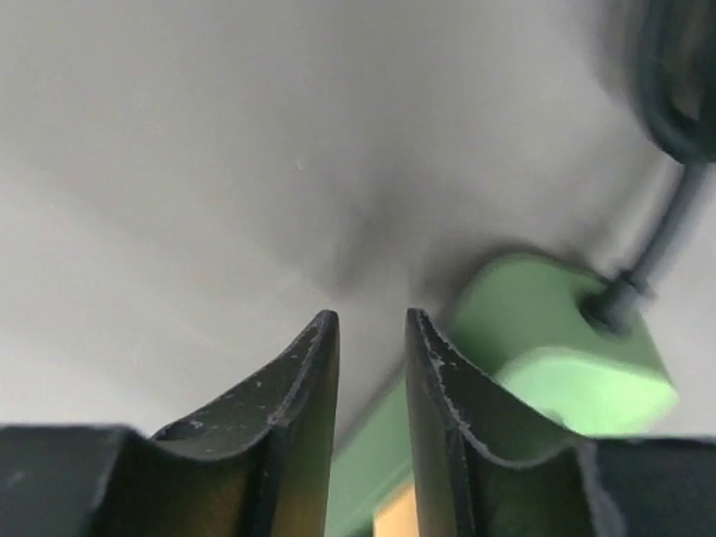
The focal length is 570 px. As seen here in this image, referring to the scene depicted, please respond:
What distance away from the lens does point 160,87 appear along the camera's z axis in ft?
0.42

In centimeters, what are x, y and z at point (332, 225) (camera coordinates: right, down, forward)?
(-0.7, -1.1, 14.7)

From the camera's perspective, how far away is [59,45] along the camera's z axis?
0.405 ft

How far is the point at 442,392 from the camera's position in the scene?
0.09m

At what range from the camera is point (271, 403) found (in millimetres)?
87

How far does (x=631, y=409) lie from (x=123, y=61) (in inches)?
5.56

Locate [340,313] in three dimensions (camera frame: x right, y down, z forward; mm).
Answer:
(-5, 13, 168)

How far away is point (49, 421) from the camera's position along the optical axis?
0.743ft

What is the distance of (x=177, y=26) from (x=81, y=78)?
0.092 ft

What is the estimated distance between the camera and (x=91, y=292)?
0.17 m

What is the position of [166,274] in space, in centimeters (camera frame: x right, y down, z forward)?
(-5.5, 0.2, 16.6)

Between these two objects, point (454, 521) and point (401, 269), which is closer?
point (454, 521)

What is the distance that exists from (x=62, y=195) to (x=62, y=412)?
10.8cm

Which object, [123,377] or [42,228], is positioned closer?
[42,228]

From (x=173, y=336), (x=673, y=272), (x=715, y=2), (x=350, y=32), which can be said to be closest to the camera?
(x=715, y=2)

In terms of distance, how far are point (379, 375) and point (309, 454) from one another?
94mm

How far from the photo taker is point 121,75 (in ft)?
0.41

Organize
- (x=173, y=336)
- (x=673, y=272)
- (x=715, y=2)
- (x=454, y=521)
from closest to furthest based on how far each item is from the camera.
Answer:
1. (x=454, y=521)
2. (x=715, y=2)
3. (x=673, y=272)
4. (x=173, y=336)

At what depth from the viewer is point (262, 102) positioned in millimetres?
126

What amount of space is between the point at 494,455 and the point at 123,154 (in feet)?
0.39

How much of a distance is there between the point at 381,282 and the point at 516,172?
0.162 feet

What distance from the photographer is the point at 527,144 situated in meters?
0.12

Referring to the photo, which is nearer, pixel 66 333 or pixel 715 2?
pixel 715 2
